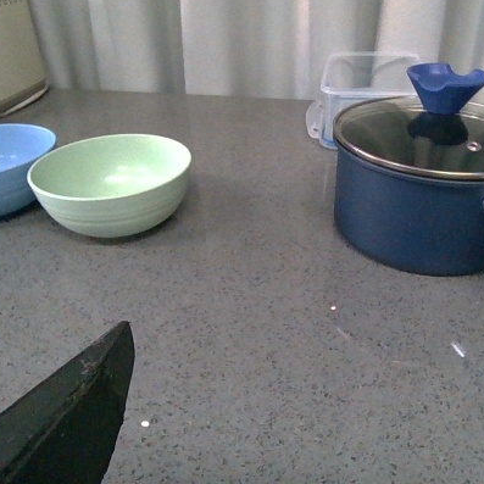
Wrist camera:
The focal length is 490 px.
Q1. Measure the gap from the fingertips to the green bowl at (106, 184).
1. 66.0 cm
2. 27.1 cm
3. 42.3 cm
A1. 3. 42.3 cm

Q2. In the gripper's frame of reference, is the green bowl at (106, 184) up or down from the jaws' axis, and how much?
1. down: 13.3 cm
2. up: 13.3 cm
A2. 1. down: 13.3 cm

